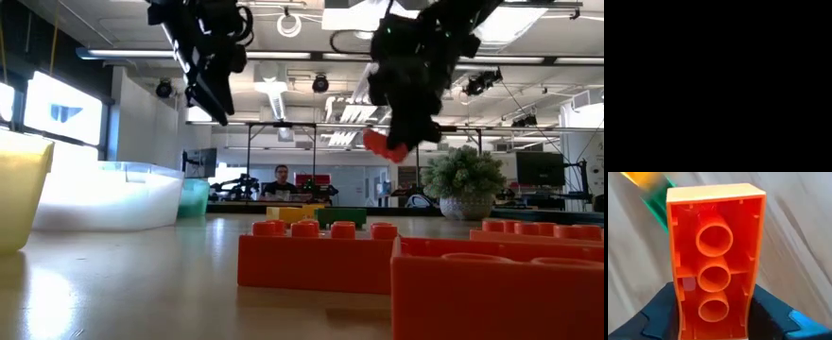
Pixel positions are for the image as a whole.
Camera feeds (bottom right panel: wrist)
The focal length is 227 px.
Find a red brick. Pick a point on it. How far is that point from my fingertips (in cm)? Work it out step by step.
Where the fingertips would meet: pixel (709, 292), depth ≈ 10.9 cm
Red brick: pixel (716, 262), depth ≈ 8.4 cm
Forward = object depth − fingertip depth = 8.4 − 10.9 = -2.5 cm
Right of the fingertips ≈ 0.0 cm
Down from the fingertips ≈ -1.5 cm
Distance = √(forward² + right² + down²) = √((-2.5)² + 0.0² + (-1.5)²) = 2.9 cm
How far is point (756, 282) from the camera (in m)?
0.199
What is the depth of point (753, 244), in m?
0.082
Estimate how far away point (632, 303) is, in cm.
24.3
